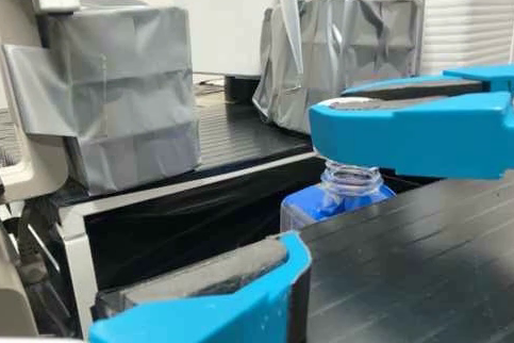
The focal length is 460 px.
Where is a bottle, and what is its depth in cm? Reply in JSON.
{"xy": [347, 189], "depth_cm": 30.0}
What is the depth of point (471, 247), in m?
0.217
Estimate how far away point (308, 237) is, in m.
0.234
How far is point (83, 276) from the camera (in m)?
0.318
